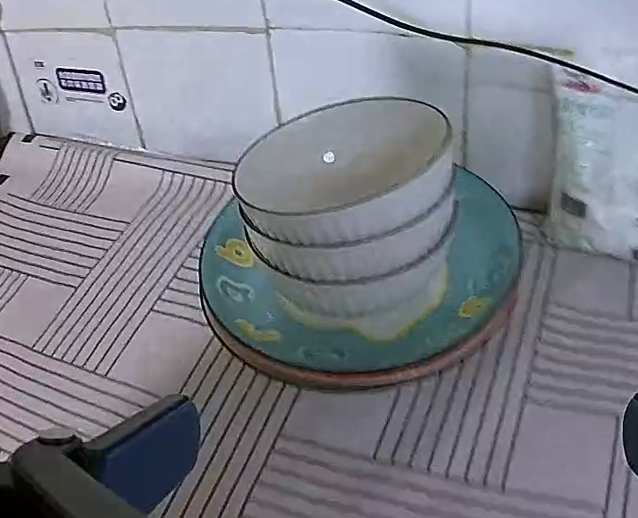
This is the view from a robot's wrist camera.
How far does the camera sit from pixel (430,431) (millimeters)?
About 360 mm.
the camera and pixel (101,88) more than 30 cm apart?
Yes.
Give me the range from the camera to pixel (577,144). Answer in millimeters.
About 391 mm.
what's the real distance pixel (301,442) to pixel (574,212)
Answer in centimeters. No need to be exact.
About 23 cm.
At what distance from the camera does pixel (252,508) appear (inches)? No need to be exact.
About 13 in.
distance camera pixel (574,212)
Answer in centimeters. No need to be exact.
About 41 cm.
